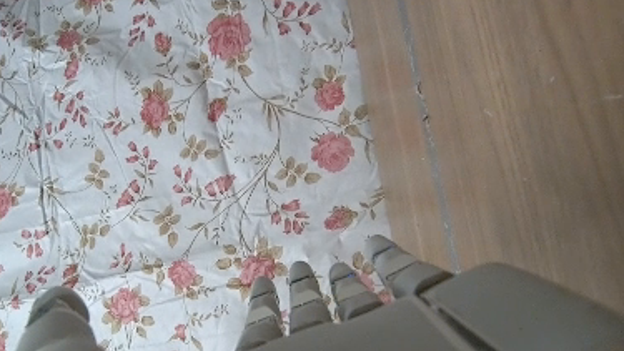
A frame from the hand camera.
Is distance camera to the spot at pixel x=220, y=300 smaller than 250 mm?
No
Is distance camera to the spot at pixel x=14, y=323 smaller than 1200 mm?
Yes
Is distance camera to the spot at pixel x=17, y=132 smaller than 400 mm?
No
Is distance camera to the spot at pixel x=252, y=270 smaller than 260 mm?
No
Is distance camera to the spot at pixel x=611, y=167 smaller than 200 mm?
Yes
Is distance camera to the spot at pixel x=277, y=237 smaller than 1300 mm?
Yes
